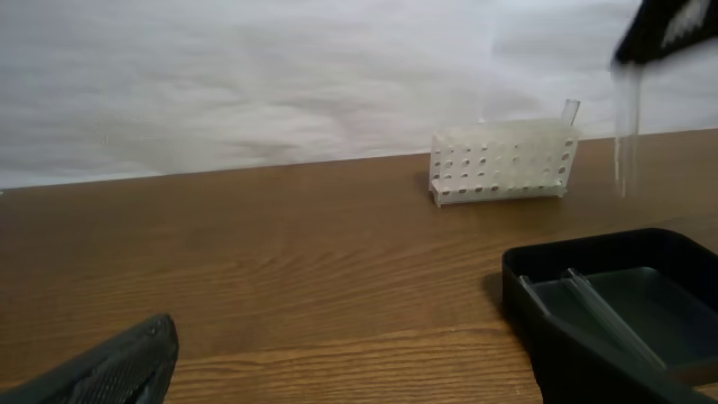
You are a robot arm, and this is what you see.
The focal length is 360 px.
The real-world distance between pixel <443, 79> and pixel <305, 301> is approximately 42.6 centimeters.
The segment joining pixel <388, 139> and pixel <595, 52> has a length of 36.5 centimeters.
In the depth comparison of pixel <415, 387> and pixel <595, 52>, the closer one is pixel <415, 387>.
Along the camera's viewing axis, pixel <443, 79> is 58.9 centimeters out.
